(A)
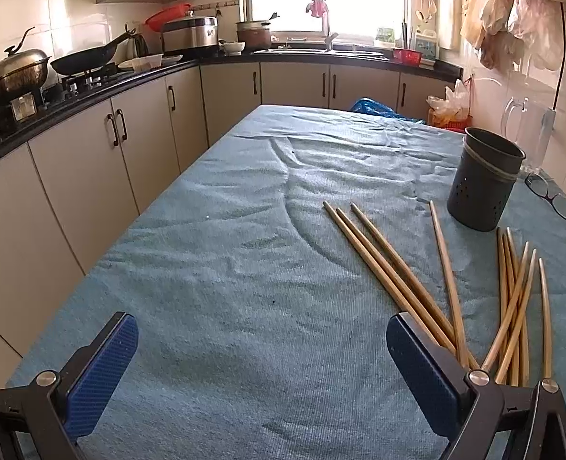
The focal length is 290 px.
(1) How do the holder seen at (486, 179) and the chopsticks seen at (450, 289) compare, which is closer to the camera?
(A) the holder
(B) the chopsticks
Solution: B
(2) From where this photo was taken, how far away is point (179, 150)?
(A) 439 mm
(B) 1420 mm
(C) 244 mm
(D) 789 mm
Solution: B
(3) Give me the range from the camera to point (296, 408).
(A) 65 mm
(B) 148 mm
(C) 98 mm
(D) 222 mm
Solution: B
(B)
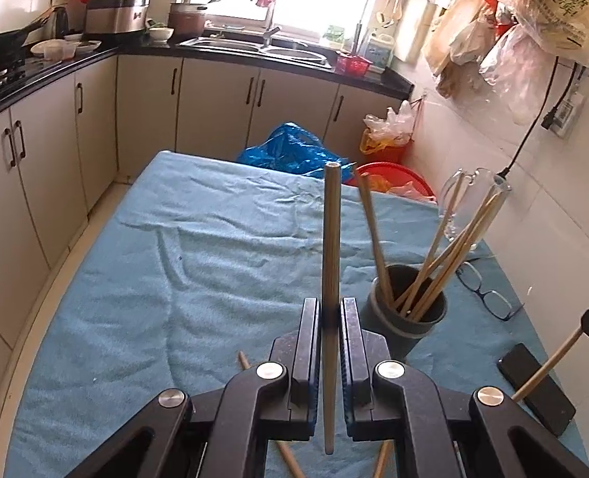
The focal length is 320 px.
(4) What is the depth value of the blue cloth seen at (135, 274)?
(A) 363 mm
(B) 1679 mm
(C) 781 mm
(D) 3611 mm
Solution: A
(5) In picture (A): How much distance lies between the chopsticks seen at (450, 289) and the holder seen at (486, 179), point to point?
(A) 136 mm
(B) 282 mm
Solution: A
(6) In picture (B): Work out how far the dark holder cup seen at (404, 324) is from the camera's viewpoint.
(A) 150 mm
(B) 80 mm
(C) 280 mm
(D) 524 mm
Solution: C
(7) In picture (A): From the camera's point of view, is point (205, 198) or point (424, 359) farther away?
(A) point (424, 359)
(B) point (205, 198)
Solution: B
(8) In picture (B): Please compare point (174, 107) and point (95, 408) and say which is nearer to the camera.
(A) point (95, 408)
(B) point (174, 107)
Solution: A
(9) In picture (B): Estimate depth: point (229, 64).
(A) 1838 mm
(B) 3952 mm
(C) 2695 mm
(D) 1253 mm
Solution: D
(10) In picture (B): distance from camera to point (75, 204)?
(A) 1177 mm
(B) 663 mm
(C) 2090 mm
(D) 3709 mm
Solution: A
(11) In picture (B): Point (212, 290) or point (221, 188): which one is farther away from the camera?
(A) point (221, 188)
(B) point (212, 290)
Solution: A
